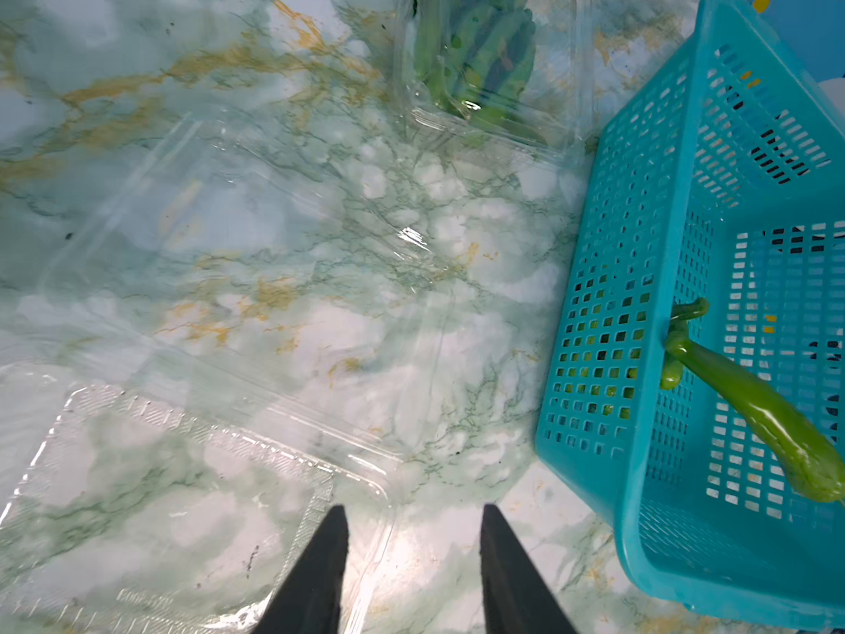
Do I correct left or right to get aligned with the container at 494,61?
right
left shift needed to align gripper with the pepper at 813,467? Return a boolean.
false
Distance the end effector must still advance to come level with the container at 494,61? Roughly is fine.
~23 cm
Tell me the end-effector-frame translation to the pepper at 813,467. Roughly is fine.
17 cm right, 4 cm down, 5 cm forward
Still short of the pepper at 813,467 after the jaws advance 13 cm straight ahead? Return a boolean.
false
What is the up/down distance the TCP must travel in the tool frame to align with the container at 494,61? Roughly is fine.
12 cm up
